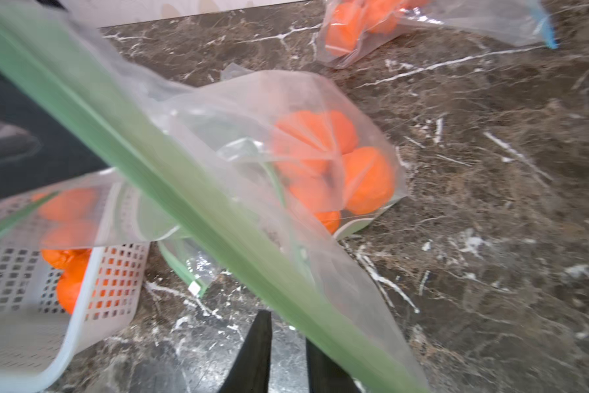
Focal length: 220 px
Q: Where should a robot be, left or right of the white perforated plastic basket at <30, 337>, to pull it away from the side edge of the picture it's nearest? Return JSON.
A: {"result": "right"}
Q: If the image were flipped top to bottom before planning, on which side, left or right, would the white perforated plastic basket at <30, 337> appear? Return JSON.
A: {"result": "left"}
